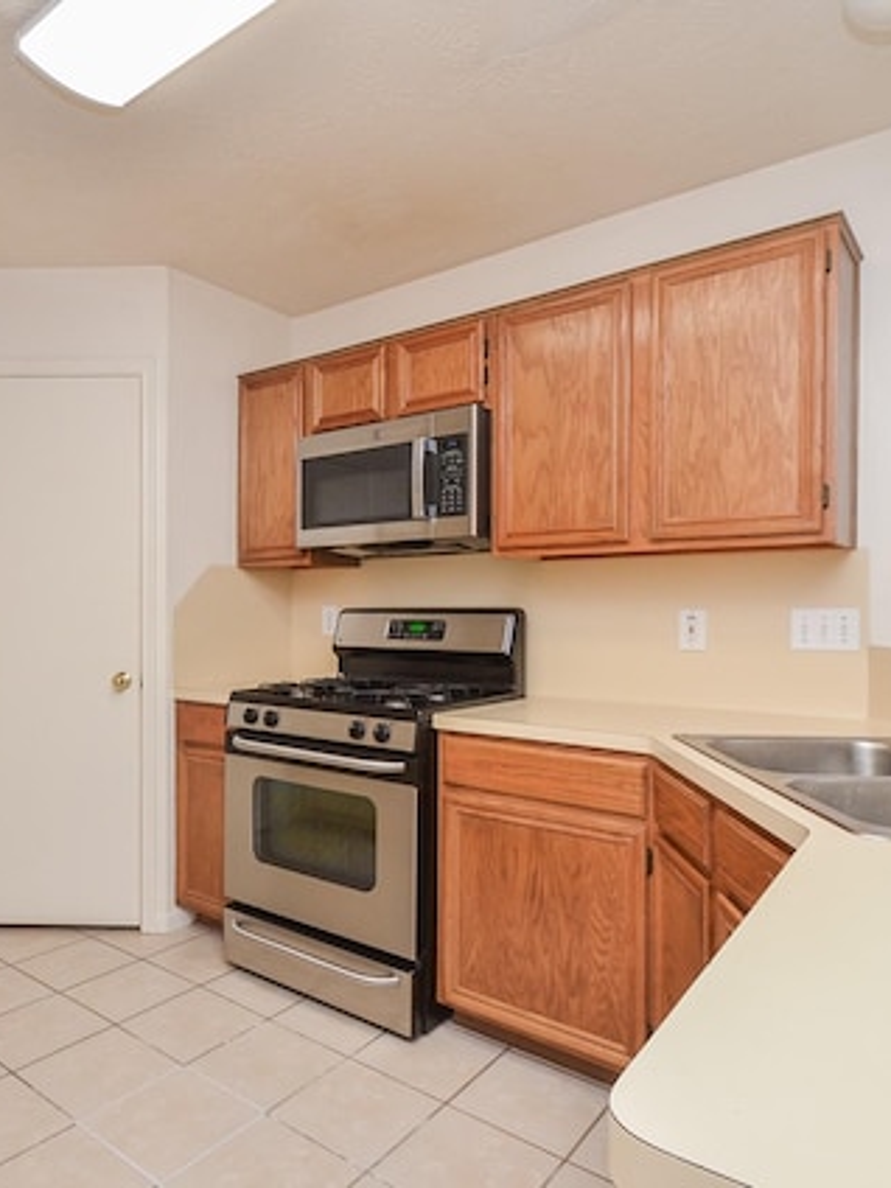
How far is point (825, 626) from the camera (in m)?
2.16
